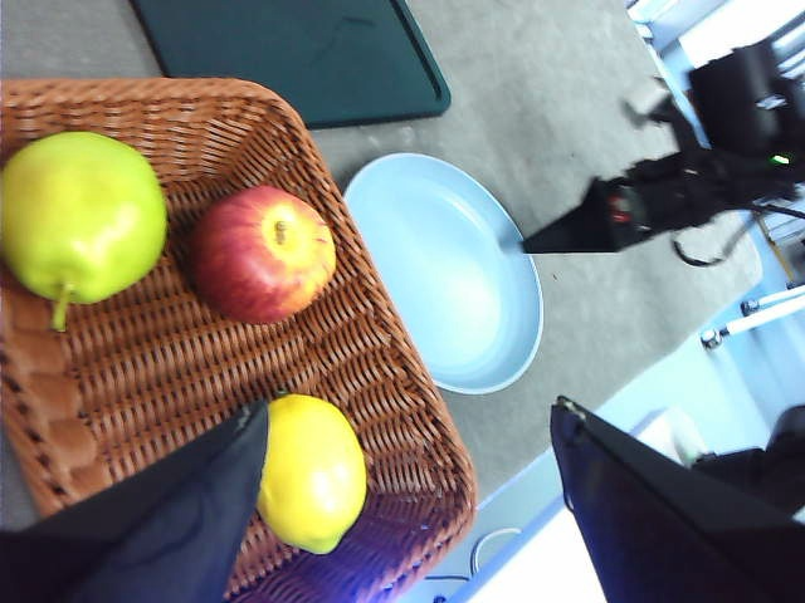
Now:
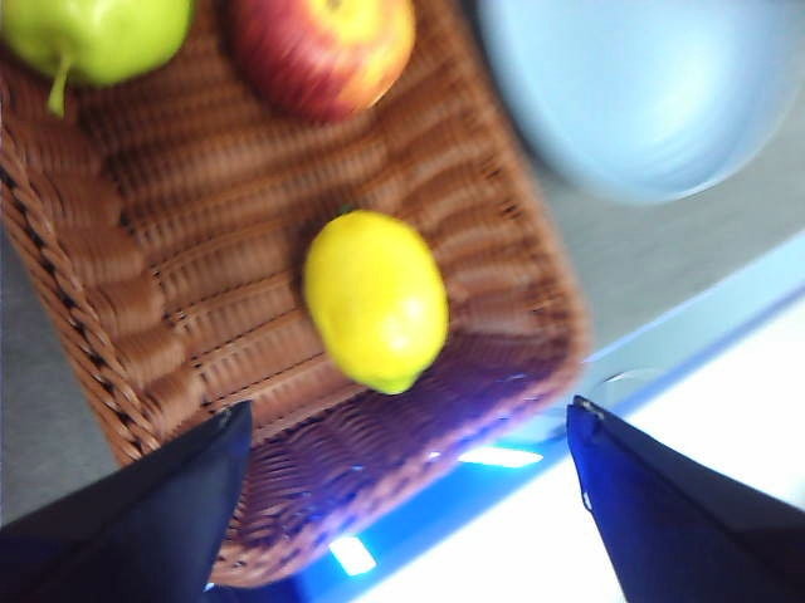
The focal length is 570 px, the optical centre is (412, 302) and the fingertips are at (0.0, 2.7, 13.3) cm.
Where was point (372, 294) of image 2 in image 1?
[309, 462]
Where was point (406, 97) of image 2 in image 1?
[323, 302]
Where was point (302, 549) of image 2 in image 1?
out of view
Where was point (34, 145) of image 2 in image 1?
[28, 352]
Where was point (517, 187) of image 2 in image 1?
[414, 368]
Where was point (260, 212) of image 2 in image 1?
[200, 400]
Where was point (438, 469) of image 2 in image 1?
out of view
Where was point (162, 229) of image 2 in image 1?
[116, 419]
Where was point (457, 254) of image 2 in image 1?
[363, 426]
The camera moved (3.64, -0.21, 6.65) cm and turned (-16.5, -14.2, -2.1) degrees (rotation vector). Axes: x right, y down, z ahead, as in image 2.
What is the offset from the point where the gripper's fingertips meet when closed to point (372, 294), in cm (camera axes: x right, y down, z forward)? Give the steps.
In image 1: (309, 462)
Lens distortion: small
Corrected for the turn = (309, 462) rotated by (16.5, 14.2, 2.1) degrees = (451, 291)
Shift in x = 451 - 372 = 79 px
Pixels from centre = 451 - 412 = 39 px
Depth = (focal length * move right - pixels from centre * move ahead) / shift = (570 * 3.64 - 39 * 6.65) / 79 = (2074.8 - 259.35) / 79 = 1815.45 / 79 = 23.0 cm
Right of the camera = (x - centre x) * depth / focal length = (372 - 412) * 23.0 / 570 = -1.6 cm
Down from the camera = (y - centre y) * depth / focal length = (294 - 302) * 23.0 / 570 = -0.3 cm
Offset = (right, down, depth) - fingertips = (-1.6, -0.3, 23.0) - (0.0, 2.7, 13.3) = (-1.6, -3.0, 9.7) cm
Between the fingers? no
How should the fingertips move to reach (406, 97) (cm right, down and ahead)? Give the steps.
In image 1: (323, 302)
Lens distortion: small
Corrected for the turn = (323, 302) rotated by (16.5, 14.2, 2.1) degrees = (469, 132)
Shift in x = 469 - 406 = 63 px
Pixels from centre = 469 - 412 = 57 px
Depth = (focal length * move right - pixels from centre * move ahead) / shift = (570 * 3.64 - 57 * 6.65) / 63 = (2074.8 - 379.05) / 63 = 1695.75 / 63 = 26.9 cm
Right of the camera = (x - centre x) * depth / focal length = (406 - 412) * 26.9 / 570 = -0.3 cm
Down from the camera = (y - centre y) * depth / focal length = (97 - 302) * 26.9 / 570 = -9.7 cm
Offset = (right, down, depth) - fingertips = (-0.3, -9.7, 26.9) - (0.0, 2.7, 13.3) = (-0.3, -12.4, 13.6) cm
Between the fingers? no
